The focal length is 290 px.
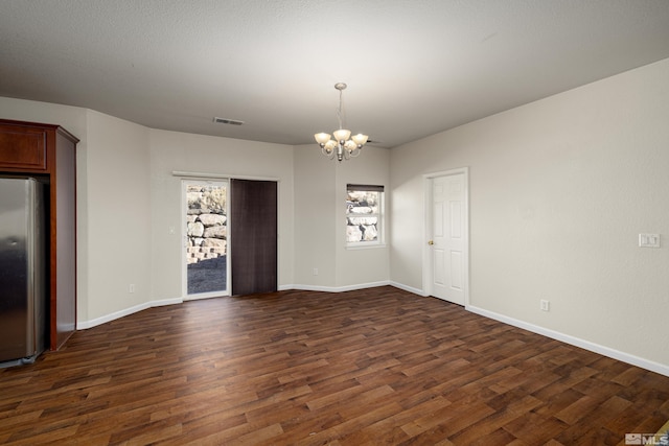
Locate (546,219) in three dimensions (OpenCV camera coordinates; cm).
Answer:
(242, -4, 335)

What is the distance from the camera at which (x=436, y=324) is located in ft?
12.3

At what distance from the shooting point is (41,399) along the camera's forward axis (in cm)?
219

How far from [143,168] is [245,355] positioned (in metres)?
3.22

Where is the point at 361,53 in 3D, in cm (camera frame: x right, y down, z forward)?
(22, -138, 239)

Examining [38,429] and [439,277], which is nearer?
[38,429]

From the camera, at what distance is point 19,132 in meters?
2.82

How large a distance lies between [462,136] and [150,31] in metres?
3.90

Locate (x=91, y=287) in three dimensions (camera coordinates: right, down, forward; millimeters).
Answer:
(-3020, 805, 3639)

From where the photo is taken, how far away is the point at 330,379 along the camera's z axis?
2455mm

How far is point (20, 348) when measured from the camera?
2678 millimetres

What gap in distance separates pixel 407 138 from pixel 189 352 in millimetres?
4388

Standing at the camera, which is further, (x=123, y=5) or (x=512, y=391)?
(x=512, y=391)

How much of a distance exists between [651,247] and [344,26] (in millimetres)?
3209

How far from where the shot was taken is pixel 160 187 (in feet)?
14.8

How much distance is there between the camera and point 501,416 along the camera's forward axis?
2.00m

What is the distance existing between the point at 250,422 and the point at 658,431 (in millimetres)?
2577

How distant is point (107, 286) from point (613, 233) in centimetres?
579

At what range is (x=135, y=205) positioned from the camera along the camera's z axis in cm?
421

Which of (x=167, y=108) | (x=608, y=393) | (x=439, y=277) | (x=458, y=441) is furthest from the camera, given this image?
(x=439, y=277)

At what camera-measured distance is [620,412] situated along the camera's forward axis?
2.04m

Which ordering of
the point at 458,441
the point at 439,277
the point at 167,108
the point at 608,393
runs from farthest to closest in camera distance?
the point at 439,277
the point at 167,108
the point at 608,393
the point at 458,441

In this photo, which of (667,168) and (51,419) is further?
(667,168)
